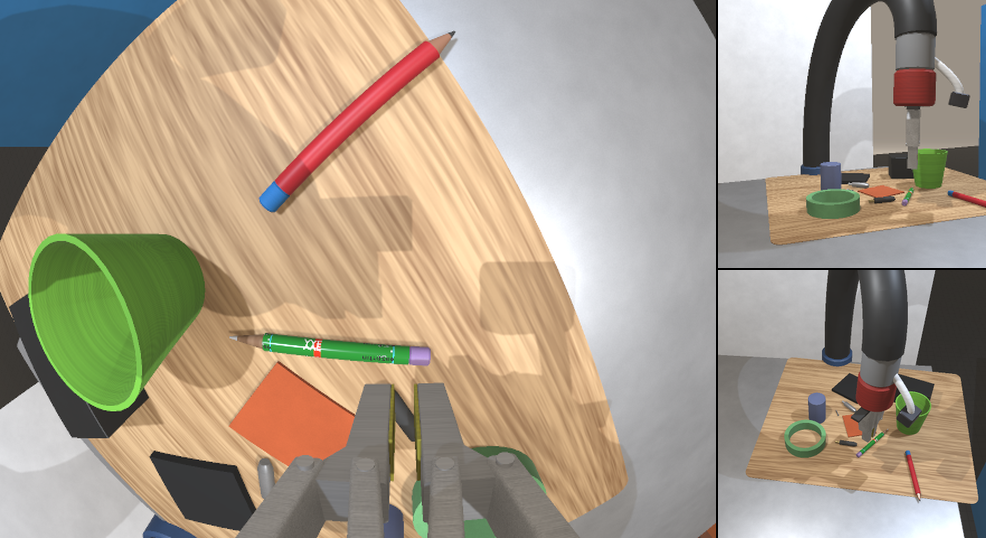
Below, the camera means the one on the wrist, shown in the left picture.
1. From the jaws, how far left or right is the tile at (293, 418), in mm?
Something like 68 millimeters to the left.
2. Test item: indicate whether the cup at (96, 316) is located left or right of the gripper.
Going by the photo, left.
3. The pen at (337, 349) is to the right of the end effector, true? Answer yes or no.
no
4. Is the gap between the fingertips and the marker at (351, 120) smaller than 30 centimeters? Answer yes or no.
yes
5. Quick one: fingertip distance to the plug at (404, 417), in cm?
I estimate 7.8 centimeters.
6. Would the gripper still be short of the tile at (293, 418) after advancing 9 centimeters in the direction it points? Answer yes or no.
no
